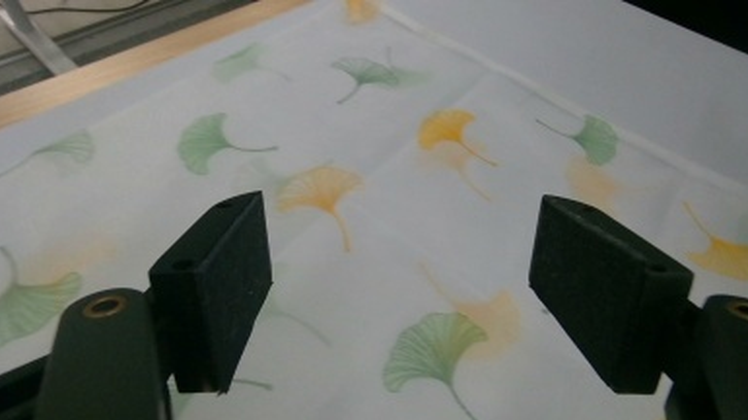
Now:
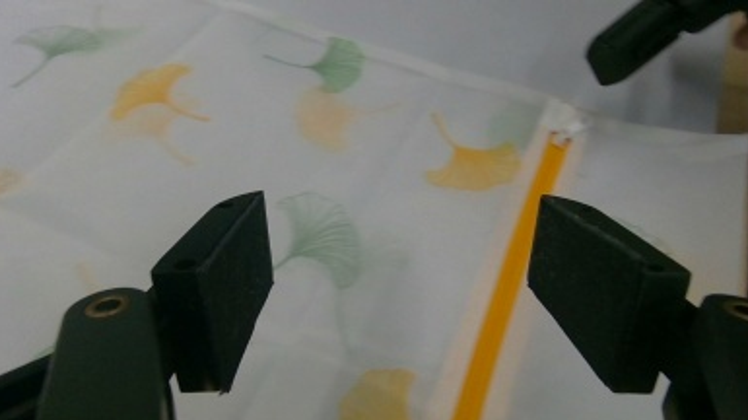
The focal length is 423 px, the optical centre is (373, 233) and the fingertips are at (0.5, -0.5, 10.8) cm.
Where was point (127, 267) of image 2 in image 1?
[455, 272]
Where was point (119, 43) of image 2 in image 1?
[413, 83]
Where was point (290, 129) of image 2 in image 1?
[566, 188]
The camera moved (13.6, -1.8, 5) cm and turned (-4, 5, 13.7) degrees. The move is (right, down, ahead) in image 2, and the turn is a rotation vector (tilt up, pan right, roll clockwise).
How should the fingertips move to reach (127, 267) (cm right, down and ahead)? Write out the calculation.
Same point in image 1: (455, 272)
Lens distortion: small
With the camera's turn undone = (455, 272) rotated by (4, -5, -13.7) degrees = (421, 226)
Parallax in x = 421 - 127 = 294 px
Pixels from centre = 421 - 373 = 48 px
Depth = (focal length * move right - pixels from centre * move ahead) / parallax = (423 * 13.6 - 48 * 5) / 294 = (5752.8 - 240) / 294 = 5512.8 / 294 = 18.8 cm
Right of the camera = (x - centre x) * depth / focal length = (127 - 373) * 18.8 / 423 = -10.9 cm
Down from the camera = (y - centre y) * depth / focal length = (267 - 233) * 18.8 / 423 = 1.5 cm
Offset = (right, down, depth) - fingertips = (-10.9, 1.5, 18.8) - (0.5, -0.5, 10.8) = (-11.4, 2.0, 8.0) cm
If I closed now, would that point be between the fingertips? no
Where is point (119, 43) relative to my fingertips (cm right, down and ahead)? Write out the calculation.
Same point in image 1: (413, 83)
Lens distortion: small
With the camera's turn undone = (413, 83) rotated by (4, -5, -13.7) degrees = (336, 48)
Parallax in x = 336 - 119 = 217 px
Pixels from centre = 336 - 373 = -37 px
Depth = (focal length * move right - pixels from centre * move ahead) / parallax = (423 * 13.6 - (-37) * 5) / 217 = (5752.8 - (-185)) / 217 = 5937.8 / 217 = 27.4 cm
Right of the camera ≈ -16.6 cm
Down from the camera ≈ -12.4 cm
Offset = (right, down, depth) - fingertips = (-16.6, -12.4, 27.4) - (0.5, -0.5, 10.8) = (-17.1, -11.9, 16.6) cm
If I closed now, would that point be between the fingertips? no
